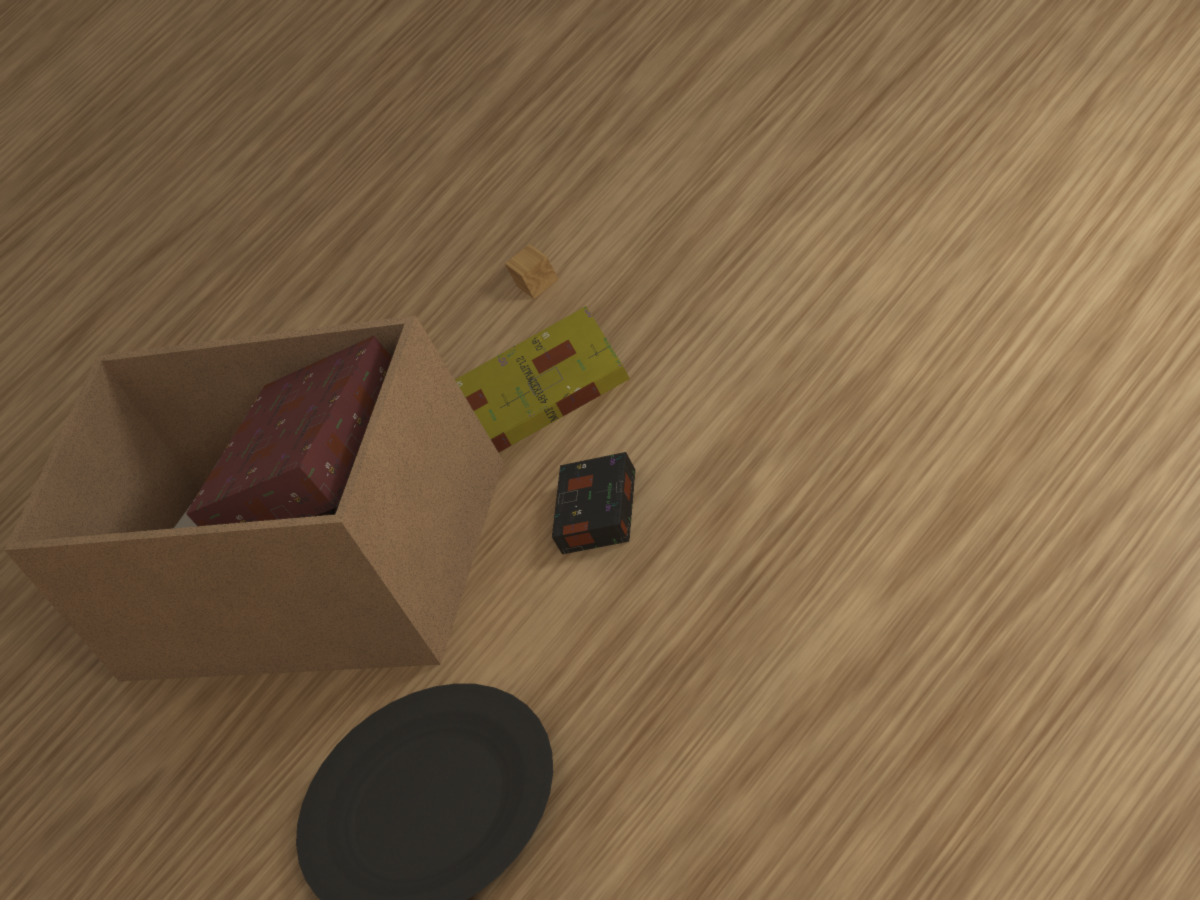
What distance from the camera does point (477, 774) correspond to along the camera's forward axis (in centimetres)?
201.4

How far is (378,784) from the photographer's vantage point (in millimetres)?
2050

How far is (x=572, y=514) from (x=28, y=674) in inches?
25.03

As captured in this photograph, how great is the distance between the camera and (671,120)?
8.461 feet

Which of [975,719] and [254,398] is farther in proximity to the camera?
[254,398]

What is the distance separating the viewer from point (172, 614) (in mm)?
2161

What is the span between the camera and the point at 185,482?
2.407 m

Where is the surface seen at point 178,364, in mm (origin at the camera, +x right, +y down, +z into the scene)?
(-434, -88, 2265)

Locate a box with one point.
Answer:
(594, 503)

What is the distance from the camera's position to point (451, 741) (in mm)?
2053

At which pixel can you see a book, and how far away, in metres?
(542, 379), 2.322 metres

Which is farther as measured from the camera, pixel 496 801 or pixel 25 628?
pixel 25 628

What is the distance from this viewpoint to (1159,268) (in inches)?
83.80

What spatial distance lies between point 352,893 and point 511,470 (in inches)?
19.89

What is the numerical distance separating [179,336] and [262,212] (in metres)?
0.214

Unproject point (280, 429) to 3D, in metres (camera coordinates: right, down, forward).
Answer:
(-0.308, -0.020, 2.117)

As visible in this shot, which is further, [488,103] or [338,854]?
[488,103]

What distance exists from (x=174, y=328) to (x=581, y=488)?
28.50 inches

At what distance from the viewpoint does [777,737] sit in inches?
75.65
